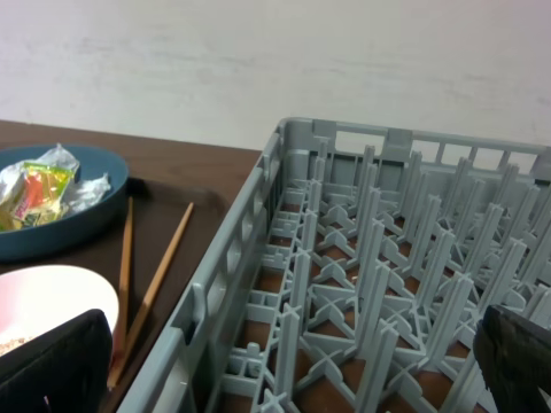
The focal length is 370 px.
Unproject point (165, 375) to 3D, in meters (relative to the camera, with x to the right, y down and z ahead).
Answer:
(-0.049, 0.076, 0.169)

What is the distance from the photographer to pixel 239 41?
1.820ft

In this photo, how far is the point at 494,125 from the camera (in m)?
0.550

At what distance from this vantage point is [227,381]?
252 millimetres

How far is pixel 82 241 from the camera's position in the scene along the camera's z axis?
1.253 ft

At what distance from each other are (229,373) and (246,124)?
435 mm

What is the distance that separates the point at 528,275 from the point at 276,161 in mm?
279

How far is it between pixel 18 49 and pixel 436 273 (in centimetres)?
71.4

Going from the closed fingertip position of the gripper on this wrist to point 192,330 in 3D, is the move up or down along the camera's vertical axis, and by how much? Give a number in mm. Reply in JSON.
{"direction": "down", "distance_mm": 34}

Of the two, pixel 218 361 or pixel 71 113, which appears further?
pixel 71 113

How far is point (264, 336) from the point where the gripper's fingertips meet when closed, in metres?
0.210

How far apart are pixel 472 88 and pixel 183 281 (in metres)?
0.480

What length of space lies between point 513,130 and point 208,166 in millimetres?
466

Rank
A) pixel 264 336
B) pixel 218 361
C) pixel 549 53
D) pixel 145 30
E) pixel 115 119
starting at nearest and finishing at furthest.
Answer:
pixel 218 361 → pixel 264 336 → pixel 549 53 → pixel 145 30 → pixel 115 119

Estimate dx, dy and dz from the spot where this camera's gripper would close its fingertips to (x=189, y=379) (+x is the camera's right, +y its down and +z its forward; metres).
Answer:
(-0.049, 0.060, 0.109)

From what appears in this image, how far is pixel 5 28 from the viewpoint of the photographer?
60.7cm

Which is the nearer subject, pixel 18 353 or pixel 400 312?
pixel 18 353

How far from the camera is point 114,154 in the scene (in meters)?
0.465

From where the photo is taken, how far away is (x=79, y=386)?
0.082m

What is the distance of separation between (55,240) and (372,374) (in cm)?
30.2

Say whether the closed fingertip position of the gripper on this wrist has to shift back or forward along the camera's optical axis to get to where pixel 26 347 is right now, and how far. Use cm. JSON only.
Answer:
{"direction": "back", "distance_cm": 2.0}

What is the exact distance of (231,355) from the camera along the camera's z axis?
26.9 cm

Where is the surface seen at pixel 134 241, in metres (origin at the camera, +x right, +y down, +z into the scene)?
(-0.148, 0.037, 0.397)

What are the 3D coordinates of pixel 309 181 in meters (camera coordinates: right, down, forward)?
(0.046, -0.033, 0.505)

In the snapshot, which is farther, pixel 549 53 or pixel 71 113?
pixel 71 113

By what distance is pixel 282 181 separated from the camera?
48.2 cm

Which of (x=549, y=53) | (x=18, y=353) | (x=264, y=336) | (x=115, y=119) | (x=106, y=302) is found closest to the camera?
(x=18, y=353)
